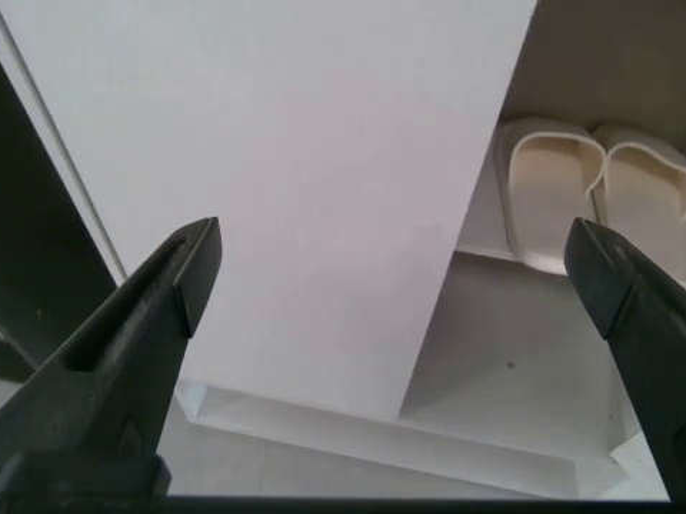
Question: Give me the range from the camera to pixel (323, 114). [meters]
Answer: approx. 0.28 meters

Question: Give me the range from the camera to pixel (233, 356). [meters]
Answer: approx. 0.51 meters

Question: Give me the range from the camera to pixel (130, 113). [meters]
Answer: approx. 0.30 meters

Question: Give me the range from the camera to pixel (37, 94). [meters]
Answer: approx. 0.30 meters

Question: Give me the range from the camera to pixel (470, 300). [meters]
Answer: approx. 0.66 meters

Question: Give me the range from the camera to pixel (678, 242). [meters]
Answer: approx. 0.42 meters

